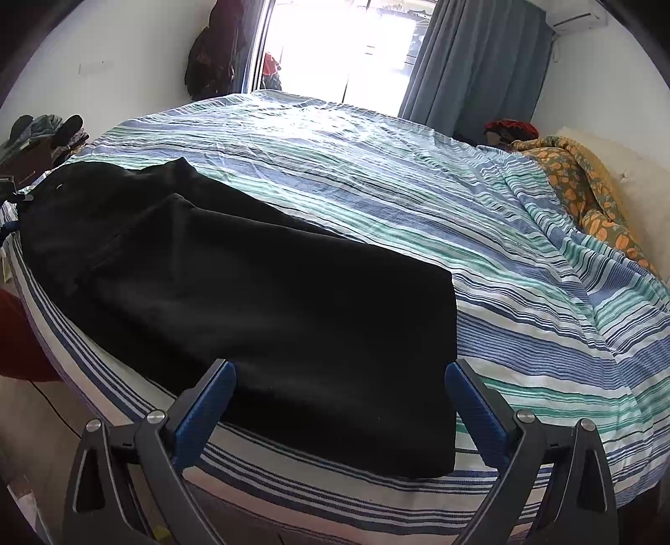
Camera distance of the surface at (488, 245)?
35.7 centimetres
Looking at this photo, is the surface at (357, 405) farther from the camera than the surface at (374, 86)? Answer yes or no.
no
Please tell me the depth of the surface at (479, 242) as seen from the camera.
35.6 centimetres
What's the camera depth reading for the surface at (127, 258)?
16.3 centimetres
distance from camera to the surface at (206, 324)?
14.4 centimetres
What depth would a depth sensor at the camera report for the surface at (347, 426)?
11.9 centimetres
